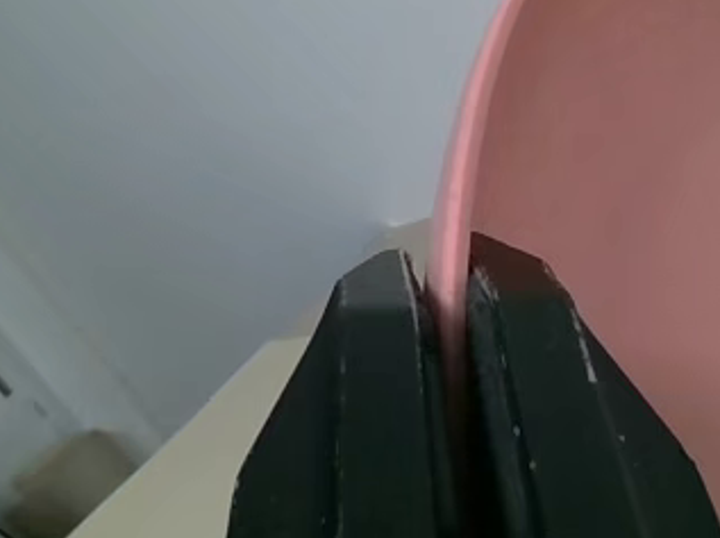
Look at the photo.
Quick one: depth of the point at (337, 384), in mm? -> 71 mm
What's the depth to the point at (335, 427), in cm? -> 6.7 cm
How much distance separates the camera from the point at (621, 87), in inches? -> 5.4 in
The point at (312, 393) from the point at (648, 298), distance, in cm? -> 8.2 cm
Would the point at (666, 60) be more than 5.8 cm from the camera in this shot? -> yep
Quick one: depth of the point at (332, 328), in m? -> 0.076 m
